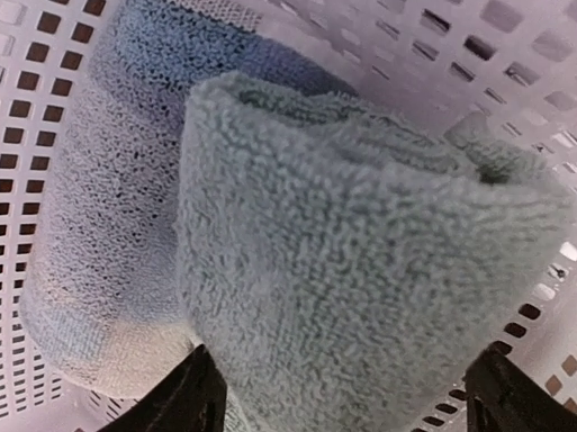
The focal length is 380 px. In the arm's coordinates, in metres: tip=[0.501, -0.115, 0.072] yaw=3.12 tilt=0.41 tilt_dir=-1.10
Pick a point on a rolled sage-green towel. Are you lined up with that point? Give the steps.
Rolled sage-green towel: pixel (354, 254)
Spot straight below the gripper: (343, 366)
Error right in the picture ~ 0.007 m
Error up in the picture ~ 0.041 m
Picture right, in the arm's axes = (cos(yaw), sin(yaw)) = (cos(3.12), sin(3.12)) = (-1.000, 0.022)
Picture up, in the arm's axes = (-sin(yaw), cos(yaw)) = (-0.022, -1.000)
Move = error right * picture right + error up * picture up = 0.007 * (-1.000, 0.022) + 0.041 * (-0.022, -1.000) = (-0.008, -0.041) m
Goal = tip + move = (0.501, -0.115) + (-0.008, -0.041) = (0.493, -0.156) m
Length of the move = sqrt((-0.008)**2 + (-0.041)**2) = 0.042 m
Lined up (within 0.02 m)? 0.042 >= 0.02, so no
